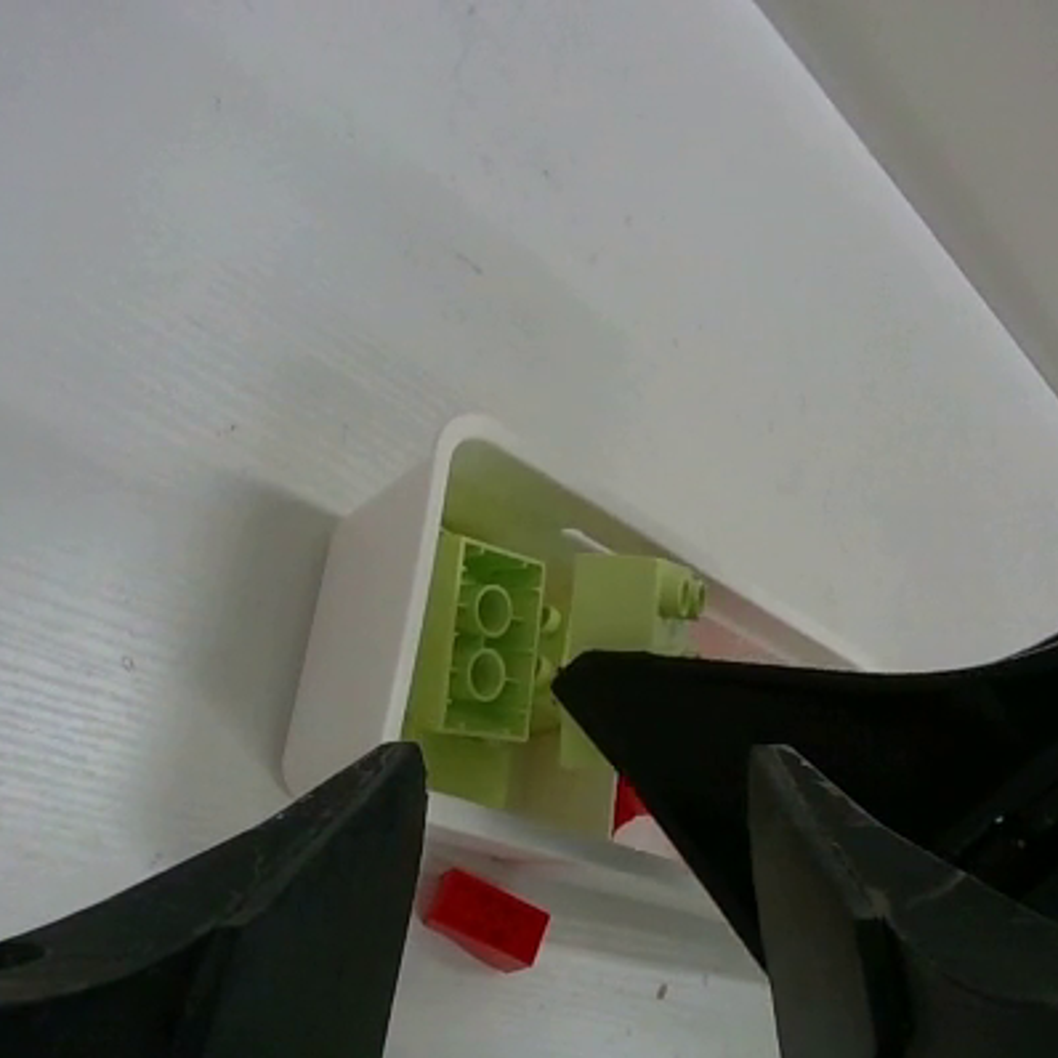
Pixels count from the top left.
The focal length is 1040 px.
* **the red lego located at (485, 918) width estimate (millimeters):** 18
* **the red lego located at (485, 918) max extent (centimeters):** 3
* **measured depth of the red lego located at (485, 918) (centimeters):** 29
